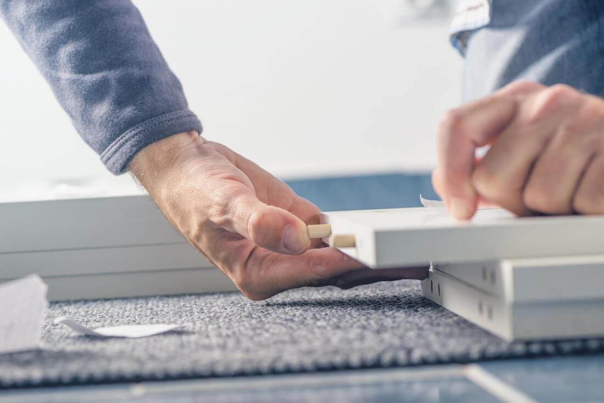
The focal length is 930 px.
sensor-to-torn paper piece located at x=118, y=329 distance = 67 centimetres
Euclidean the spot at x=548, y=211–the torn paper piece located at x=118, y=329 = 31 centimetres
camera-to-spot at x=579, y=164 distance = 60 centimetres
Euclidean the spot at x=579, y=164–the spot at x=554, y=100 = 5 centimetres
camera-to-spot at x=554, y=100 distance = 62 centimetres
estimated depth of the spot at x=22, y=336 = 60 centimetres
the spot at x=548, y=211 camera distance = 62 centimetres
